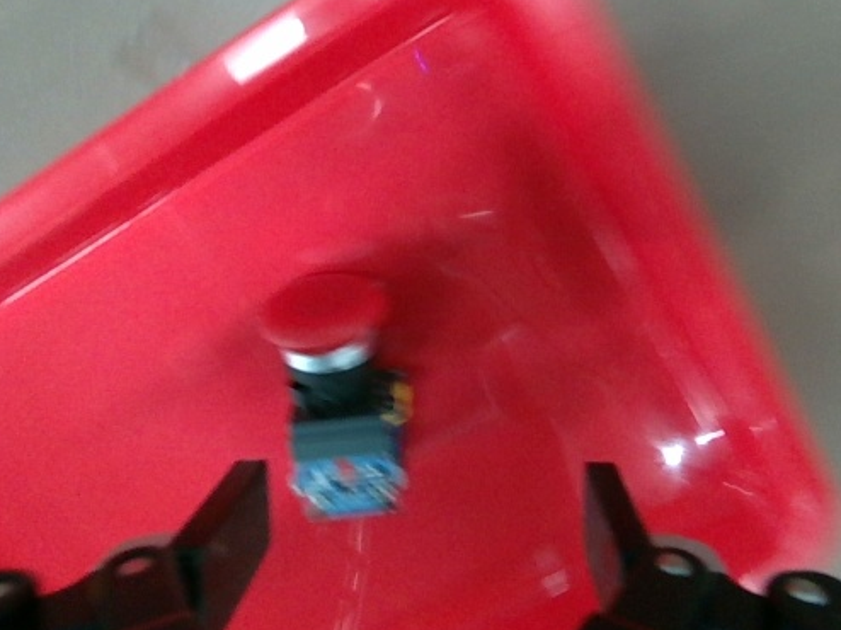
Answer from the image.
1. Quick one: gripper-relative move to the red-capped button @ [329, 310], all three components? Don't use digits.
left one inch; up one inch; forward two inches
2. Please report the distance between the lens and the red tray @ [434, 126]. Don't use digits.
eight inches
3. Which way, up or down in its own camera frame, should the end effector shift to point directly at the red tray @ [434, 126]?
up
